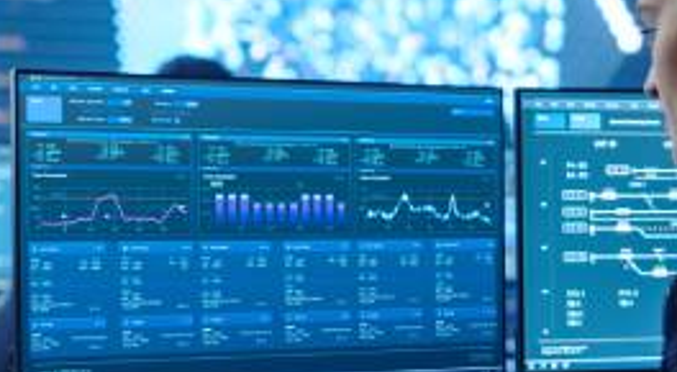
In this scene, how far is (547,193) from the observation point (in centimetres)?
203

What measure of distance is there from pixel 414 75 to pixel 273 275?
457 centimetres

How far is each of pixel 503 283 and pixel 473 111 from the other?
193 mm

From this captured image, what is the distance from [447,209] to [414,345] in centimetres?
15

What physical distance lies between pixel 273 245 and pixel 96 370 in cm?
22

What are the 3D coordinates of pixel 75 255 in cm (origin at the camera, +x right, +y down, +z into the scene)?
(-26, 7, 181)

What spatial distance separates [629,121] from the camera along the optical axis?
2.06 meters

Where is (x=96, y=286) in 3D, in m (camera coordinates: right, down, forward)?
(-0.24, 0.10, 1.82)

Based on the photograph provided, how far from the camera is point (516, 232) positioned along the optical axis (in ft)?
6.62

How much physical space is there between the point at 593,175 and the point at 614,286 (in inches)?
5.1

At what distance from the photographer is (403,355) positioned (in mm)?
1946

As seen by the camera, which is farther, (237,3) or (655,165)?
(237,3)

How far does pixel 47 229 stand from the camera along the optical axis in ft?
5.93

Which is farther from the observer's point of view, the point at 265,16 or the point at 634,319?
the point at 265,16

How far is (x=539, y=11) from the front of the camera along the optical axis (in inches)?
257

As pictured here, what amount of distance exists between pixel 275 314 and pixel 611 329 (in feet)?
1.35

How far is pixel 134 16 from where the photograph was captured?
6.24 meters

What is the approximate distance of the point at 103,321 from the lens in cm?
182

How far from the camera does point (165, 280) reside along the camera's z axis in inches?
72.7

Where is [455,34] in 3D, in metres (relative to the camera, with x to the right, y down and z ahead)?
(0.42, -0.54, 6.46)
